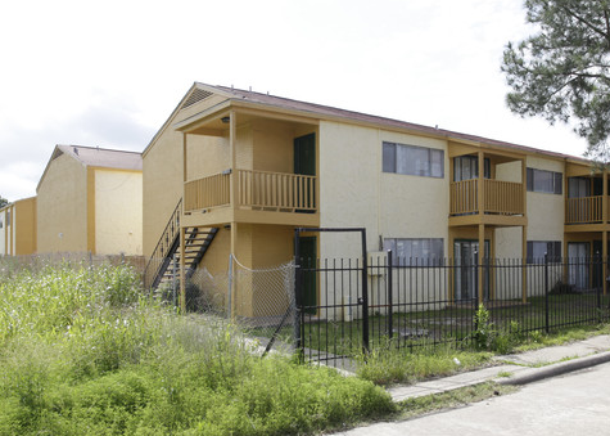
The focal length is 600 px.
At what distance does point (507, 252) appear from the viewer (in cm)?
2207

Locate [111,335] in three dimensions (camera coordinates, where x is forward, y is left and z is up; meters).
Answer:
(8.14, 2.55, -1.54)

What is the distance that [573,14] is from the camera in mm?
18032

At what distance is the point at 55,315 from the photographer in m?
10.0

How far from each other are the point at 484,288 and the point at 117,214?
16.1 meters

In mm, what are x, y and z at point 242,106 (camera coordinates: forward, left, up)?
(15140, 1563, 2791)

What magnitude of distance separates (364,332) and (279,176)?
798 centimetres

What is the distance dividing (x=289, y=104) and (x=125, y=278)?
7.88 metres

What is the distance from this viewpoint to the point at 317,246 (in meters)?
16.2

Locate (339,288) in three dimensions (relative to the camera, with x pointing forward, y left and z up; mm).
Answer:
(16758, -972, -1967)

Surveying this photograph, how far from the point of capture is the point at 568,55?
18828 mm

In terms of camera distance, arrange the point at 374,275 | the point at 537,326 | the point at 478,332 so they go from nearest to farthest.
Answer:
the point at 478,332, the point at 537,326, the point at 374,275

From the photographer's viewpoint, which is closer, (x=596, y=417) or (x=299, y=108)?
(x=596, y=417)

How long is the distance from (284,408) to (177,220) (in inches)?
571

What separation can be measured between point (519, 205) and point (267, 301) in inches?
378

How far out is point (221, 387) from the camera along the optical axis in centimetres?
701

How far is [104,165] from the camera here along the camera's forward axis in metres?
28.0

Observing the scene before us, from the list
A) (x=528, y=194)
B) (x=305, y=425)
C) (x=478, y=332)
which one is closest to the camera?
(x=305, y=425)

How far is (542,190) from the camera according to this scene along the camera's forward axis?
2405 cm

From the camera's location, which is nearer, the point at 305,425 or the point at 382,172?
the point at 305,425

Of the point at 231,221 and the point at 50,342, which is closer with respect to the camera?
the point at 50,342

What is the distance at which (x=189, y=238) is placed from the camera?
63.0 ft

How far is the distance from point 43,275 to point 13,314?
428 centimetres
